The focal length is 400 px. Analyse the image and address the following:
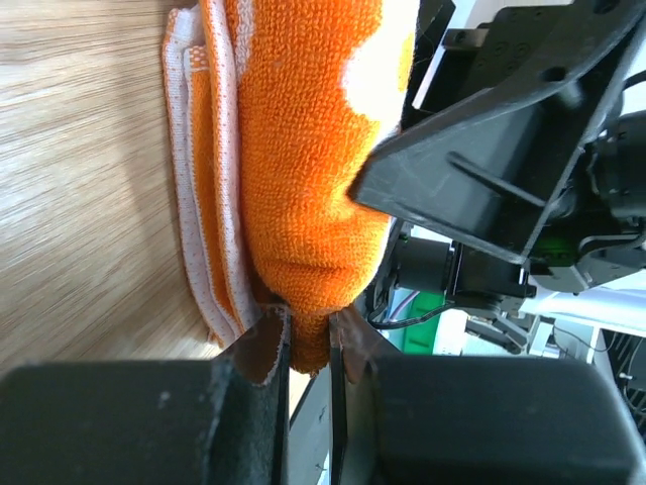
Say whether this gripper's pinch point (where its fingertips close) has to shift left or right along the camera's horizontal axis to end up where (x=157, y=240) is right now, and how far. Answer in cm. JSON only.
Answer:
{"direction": "left", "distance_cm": 4.6}

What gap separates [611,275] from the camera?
0.888ft

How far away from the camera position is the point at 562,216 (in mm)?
253

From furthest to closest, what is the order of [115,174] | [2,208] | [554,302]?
[554,302] → [115,174] → [2,208]

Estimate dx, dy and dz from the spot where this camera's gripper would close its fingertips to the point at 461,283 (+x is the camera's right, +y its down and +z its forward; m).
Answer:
(0.148, 0.022, 0.265)

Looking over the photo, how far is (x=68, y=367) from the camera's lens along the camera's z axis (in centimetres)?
3.4

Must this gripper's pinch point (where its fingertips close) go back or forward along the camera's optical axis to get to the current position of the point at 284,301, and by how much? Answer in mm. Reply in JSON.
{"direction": "back", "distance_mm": 26}

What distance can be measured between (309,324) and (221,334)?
0.04 m

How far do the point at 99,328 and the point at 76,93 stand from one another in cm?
5.7

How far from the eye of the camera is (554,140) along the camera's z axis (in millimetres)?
141

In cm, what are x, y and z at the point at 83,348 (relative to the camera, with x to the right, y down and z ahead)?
(-6.0, 2.6, 9.8)

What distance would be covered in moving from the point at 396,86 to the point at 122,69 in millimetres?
71

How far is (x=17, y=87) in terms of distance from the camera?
0.244 ft

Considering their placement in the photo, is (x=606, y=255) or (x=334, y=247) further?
(x=606, y=255)

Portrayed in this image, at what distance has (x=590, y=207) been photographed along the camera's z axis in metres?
0.25

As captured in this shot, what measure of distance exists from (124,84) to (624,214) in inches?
9.91

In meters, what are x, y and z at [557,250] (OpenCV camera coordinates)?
(0.154, 0.003, 0.259)

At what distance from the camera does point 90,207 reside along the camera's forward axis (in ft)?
0.30

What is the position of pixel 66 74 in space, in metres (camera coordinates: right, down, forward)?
(-0.054, -0.036, 0.082)

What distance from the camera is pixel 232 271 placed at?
122 millimetres

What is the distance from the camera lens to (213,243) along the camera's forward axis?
0.13m

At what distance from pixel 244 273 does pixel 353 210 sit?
0.04 meters

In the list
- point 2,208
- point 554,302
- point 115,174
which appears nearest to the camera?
point 2,208

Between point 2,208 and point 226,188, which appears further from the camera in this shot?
point 226,188

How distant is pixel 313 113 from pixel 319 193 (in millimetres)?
21

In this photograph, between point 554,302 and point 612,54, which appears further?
point 554,302

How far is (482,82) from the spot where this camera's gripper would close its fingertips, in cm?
11.2
